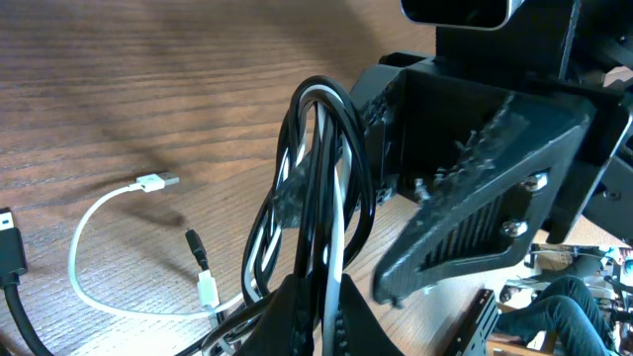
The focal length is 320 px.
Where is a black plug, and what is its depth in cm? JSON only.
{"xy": [194, 241], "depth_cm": 25.1}
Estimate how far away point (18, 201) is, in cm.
18.7
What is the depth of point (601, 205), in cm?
16.3
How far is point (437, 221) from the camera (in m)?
0.088
